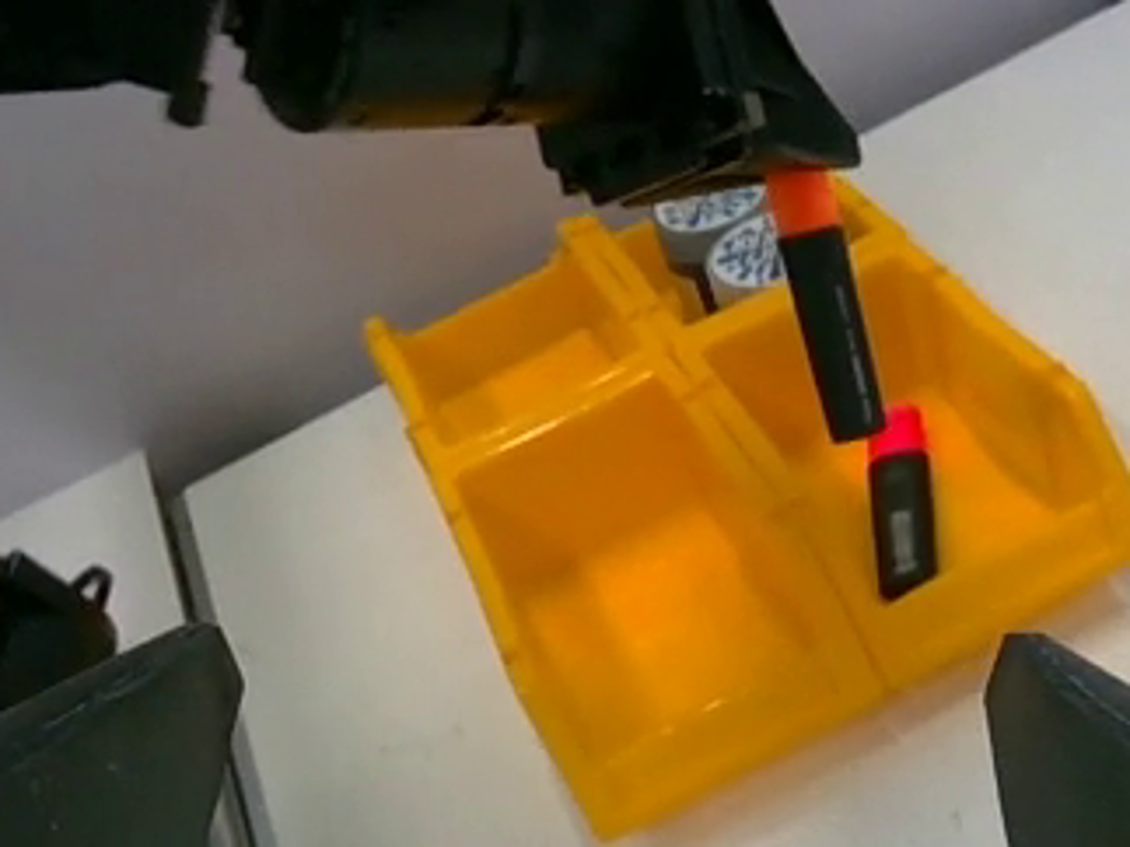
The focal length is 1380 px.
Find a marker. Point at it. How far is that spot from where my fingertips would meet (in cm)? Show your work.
Where the fingertips would meet: at (602, 664), depth ≈ 14.9 cm
Marker: at (816, 253), depth ≈ 45.2 cm
Ahead = object depth - fingertip depth = 45.2 - 14.9 = 30.3 cm
Right of the fingertips ≈ 5.9 cm
Down from the fingertips ≈ -9.6 cm
Total distance = √(ahead² + right² + down²) = √(30.3² + 5.9² + (-9.6)²) = 32.3 cm
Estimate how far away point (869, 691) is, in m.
0.51
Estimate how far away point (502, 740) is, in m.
0.58
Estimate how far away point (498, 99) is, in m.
0.36
